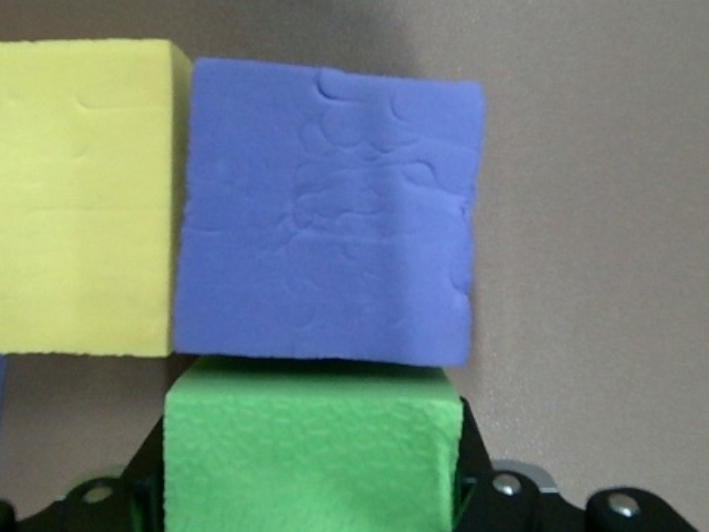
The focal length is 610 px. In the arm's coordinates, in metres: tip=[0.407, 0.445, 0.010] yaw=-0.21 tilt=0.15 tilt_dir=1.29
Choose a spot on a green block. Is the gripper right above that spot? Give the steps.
Green block: at (311, 469)
Going straight down, the gripper lands at: (320, 425)
Error right in the picture ≈ 0.001 m
Error up in the picture ≈ 0.006 m, after correcting for the viewing angle (in raw pixels, the point is below the landing spot)
Picture right, in the arm's axes = (cos(yaw), sin(yaw)) = (cos(-0.21), sin(-0.21)) = (0.978, -0.208)
Picture up, in the arm's axes = (-sin(yaw), cos(yaw)) = (0.208, 0.978)
Move = error right · picture right + error up · picture up = 0.001 · (0.978, -0.208) + 0.006 · (0.208, 0.978) = (0.002, 0.006) m
New position = tip + move = (0.407, 0.445) + (0.002, 0.006) = (0.409, 0.451) m
Distance to move = √(0.002² + 0.006²) = 0.006 m
Lined up (within 0.02 m)? 0.006 < 0.02, so yes
